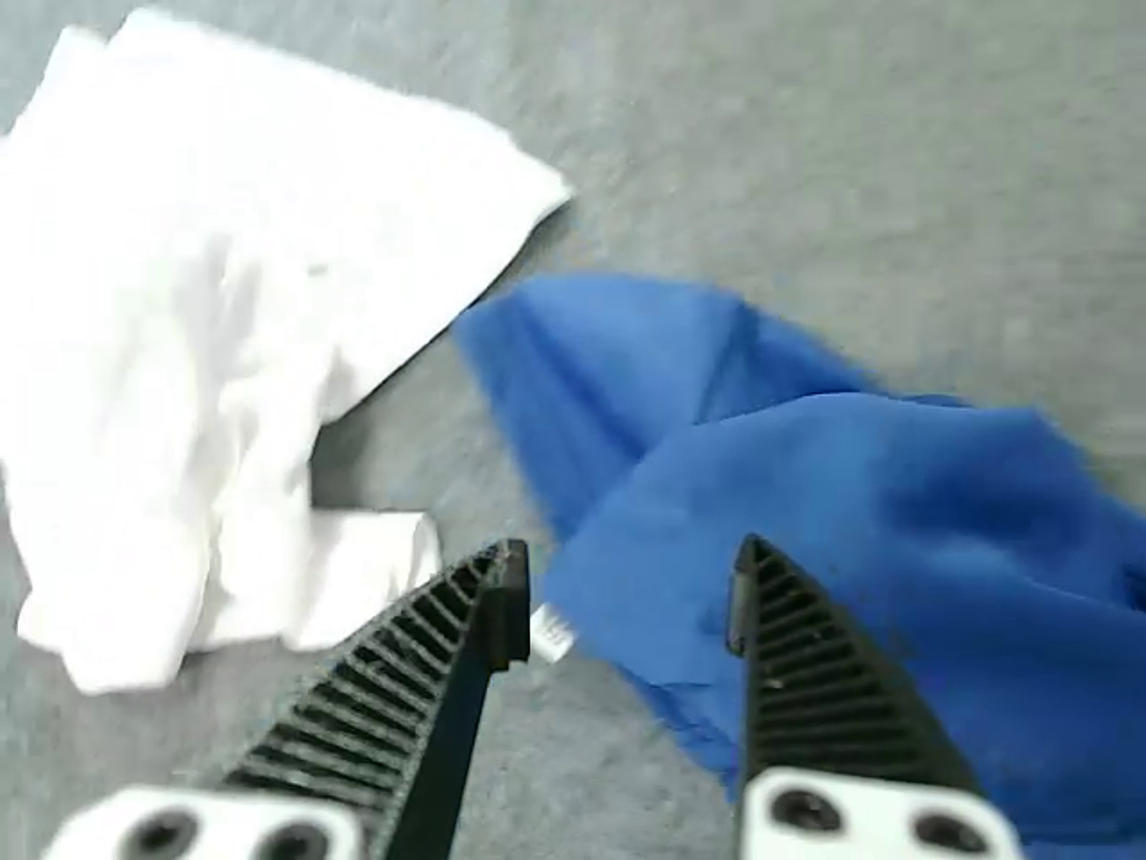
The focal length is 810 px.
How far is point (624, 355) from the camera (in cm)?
26.6
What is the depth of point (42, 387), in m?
0.248
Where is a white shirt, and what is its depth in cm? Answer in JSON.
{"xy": [217, 343], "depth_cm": 26.1}
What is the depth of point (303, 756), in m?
0.084
